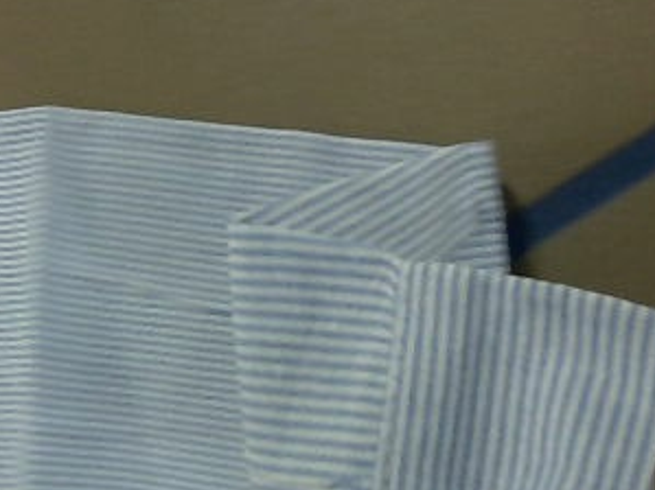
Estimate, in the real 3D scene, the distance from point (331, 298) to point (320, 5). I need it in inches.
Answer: 5.2
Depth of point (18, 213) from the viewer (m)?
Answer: 0.290
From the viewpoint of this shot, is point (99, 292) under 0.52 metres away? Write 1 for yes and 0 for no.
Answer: 1
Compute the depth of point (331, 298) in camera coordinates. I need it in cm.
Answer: 17.5
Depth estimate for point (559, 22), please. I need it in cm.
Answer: 26.3
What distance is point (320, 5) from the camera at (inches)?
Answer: 11.2
